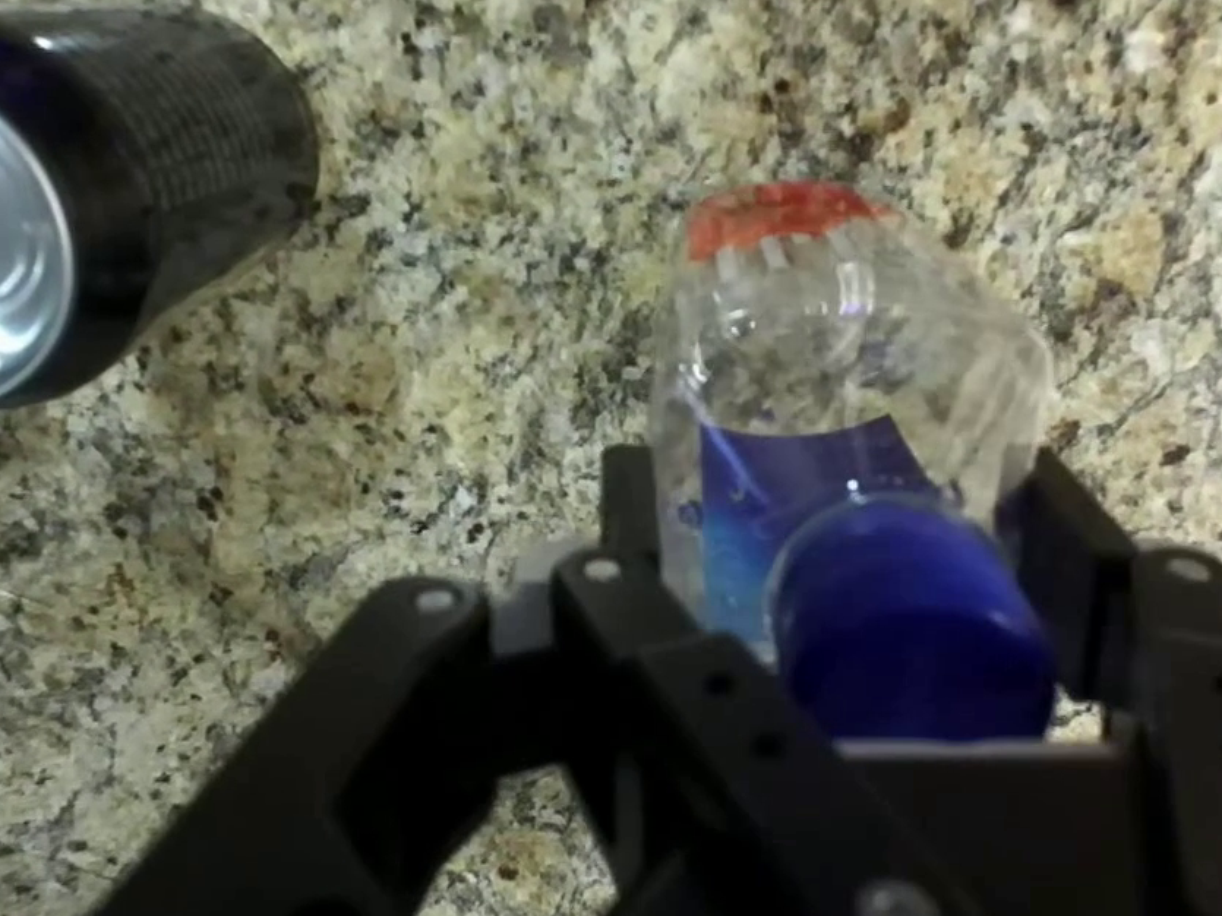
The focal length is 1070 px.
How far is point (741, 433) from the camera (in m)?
0.165
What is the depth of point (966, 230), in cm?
28.0
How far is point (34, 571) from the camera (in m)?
0.314
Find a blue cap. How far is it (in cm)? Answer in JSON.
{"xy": [915, 657], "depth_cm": 12.0}
